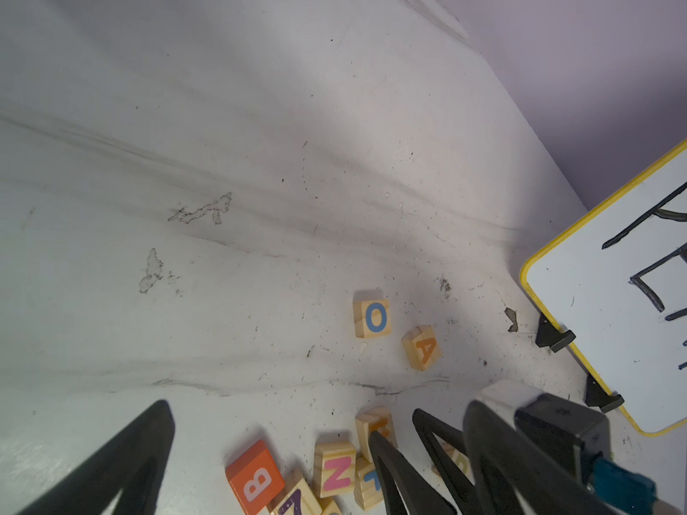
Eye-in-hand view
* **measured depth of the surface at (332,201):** 26.6 cm
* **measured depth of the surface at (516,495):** 8.2 cm
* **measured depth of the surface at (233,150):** 22.4 cm
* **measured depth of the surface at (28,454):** 14.6 cm
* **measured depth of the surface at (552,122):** 46.6 cm
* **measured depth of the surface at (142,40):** 19.8 cm
